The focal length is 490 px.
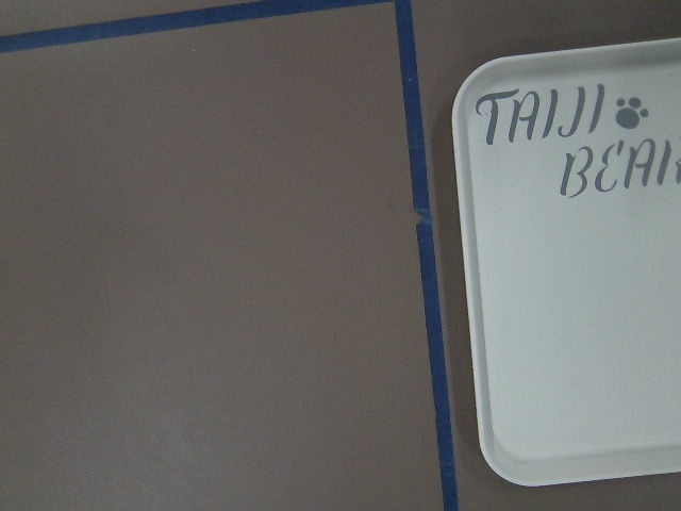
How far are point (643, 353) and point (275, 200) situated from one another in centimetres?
25.4

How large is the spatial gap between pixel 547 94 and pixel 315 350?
8.44 inches

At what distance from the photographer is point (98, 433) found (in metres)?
0.333

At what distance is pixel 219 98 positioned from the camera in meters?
0.306

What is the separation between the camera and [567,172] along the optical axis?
0.304 meters

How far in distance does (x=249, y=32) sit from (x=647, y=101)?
24.5cm

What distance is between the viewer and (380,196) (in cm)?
31.0

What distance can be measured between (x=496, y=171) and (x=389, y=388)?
153 mm

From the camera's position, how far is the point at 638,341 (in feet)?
1.030

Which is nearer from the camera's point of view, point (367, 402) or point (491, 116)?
point (491, 116)

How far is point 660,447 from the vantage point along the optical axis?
1.053 feet

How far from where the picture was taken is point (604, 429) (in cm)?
32.1

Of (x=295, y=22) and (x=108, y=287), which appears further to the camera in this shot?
(x=108, y=287)

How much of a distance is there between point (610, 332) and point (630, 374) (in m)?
0.031

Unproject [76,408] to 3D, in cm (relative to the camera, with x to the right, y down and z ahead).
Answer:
(-17.8, 10.1, 33.1)

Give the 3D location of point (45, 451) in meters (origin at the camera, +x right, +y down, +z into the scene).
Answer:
(-0.201, 0.132, 0.335)

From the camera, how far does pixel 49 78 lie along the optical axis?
30.8 cm

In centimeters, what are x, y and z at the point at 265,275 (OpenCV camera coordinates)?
(-4.9, 1.1, 31.8)

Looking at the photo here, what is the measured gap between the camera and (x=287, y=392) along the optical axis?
32.6 centimetres

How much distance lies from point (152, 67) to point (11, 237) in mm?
144
